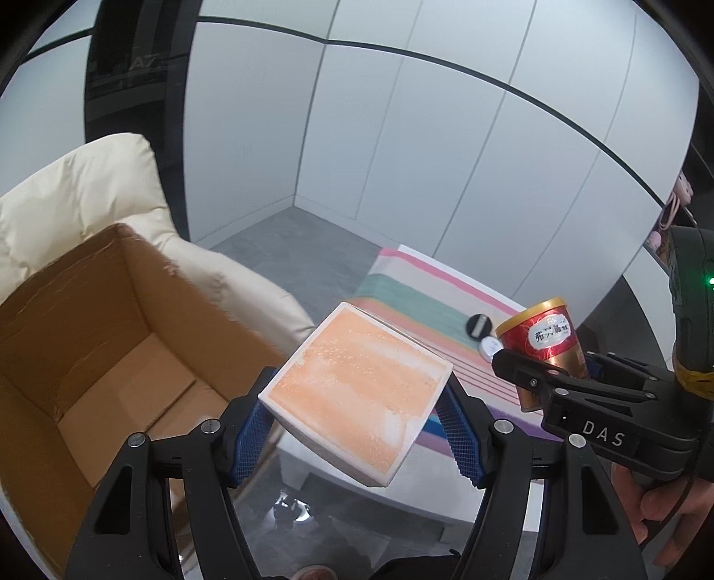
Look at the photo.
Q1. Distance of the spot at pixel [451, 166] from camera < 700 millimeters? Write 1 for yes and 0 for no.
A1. 0

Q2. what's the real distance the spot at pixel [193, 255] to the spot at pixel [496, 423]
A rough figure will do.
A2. 444 millimeters.

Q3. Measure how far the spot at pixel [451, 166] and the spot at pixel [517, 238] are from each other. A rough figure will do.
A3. 447 millimeters.

